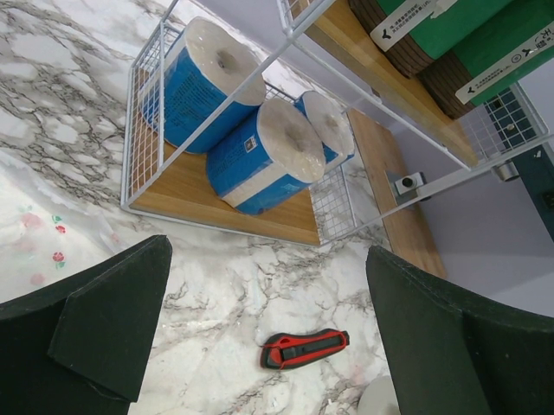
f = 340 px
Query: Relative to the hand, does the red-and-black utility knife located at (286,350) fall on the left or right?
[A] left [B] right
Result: [B] right
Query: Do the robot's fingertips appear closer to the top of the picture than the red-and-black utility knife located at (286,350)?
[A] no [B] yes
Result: [B] yes
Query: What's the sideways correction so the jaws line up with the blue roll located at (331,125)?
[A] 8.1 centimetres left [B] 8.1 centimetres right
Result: [B] 8.1 centimetres right
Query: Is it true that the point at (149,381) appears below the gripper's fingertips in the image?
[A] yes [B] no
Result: [A] yes
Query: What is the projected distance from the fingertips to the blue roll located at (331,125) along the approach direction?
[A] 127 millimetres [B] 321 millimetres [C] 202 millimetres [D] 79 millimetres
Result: [B] 321 millimetres
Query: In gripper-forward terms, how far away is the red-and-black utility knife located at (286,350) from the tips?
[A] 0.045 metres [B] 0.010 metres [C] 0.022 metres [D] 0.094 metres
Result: [A] 0.045 metres
